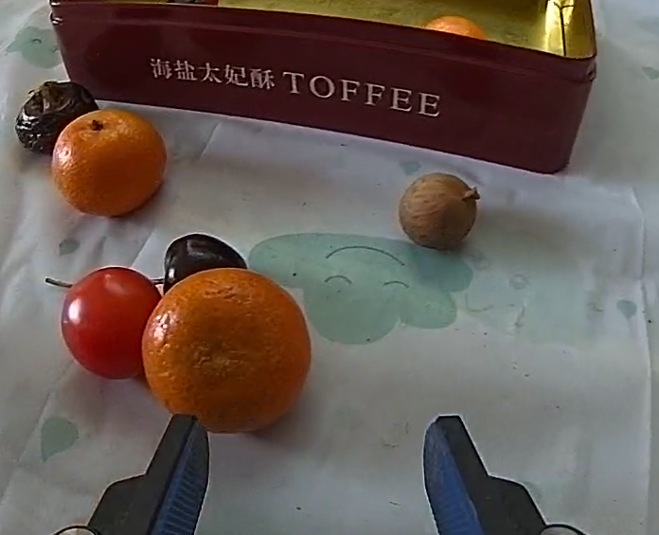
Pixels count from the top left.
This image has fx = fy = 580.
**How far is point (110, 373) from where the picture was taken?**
15 centimetres, roughly.

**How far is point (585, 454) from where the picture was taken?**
15 centimetres, roughly.

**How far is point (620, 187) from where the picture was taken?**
21 centimetres, roughly.

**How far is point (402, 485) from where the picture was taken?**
14 centimetres, roughly.

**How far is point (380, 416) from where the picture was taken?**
16 centimetres, roughly.

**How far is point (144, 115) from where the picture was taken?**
24 centimetres, roughly.

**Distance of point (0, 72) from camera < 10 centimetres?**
no

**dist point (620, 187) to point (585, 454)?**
~12 centimetres

